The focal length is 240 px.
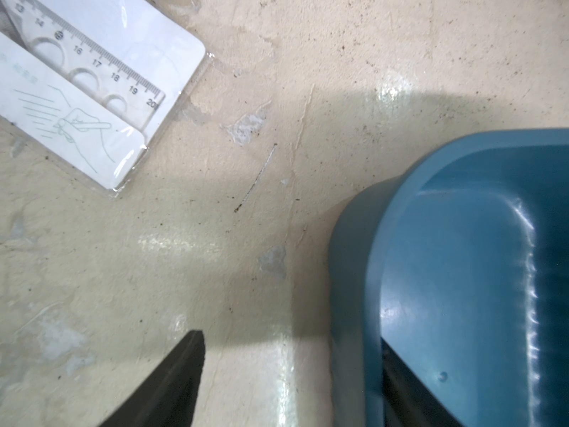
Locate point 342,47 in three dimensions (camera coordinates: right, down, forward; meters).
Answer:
(0.033, -0.088, 0.132)

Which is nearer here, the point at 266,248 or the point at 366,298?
the point at 366,298

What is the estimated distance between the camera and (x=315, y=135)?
0.13m

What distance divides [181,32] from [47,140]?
76 mm

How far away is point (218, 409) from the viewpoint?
0.13 m

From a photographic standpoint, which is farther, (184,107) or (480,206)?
(480,206)

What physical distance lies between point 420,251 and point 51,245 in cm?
19.1

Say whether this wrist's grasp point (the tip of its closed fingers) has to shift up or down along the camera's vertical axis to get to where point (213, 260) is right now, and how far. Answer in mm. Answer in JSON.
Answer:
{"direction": "up", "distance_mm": 26}

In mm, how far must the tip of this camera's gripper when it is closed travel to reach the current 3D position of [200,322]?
53

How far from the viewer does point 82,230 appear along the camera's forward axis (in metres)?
0.12

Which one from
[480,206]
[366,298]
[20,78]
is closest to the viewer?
[366,298]

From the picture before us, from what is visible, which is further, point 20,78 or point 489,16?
point 489,16

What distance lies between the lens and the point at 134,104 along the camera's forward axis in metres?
0.11

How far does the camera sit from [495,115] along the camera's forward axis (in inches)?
5.79

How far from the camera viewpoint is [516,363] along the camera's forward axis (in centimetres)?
14.7

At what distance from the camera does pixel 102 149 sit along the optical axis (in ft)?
0.36

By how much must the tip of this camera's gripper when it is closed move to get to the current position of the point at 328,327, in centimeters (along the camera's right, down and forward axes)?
(2.3, 1.1, 3.8)

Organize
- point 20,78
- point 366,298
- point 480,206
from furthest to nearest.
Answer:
point 480,206, point 20,78, point 366,298

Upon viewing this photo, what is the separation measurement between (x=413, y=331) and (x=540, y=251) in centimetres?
9.2

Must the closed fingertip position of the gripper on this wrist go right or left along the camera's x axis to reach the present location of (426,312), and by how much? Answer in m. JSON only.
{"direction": "right", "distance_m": 0.081}

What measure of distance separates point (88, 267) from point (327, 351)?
0.13 m

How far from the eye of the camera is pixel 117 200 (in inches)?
4.66

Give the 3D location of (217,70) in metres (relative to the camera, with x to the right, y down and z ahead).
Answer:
(-0.035, -0.070, 0.124)

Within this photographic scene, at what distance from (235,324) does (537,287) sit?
0.18 metres

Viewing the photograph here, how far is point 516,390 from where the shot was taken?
0.15 meters

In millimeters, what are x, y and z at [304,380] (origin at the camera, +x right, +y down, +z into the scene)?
(11, 86, 133)

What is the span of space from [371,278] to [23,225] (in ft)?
0.51
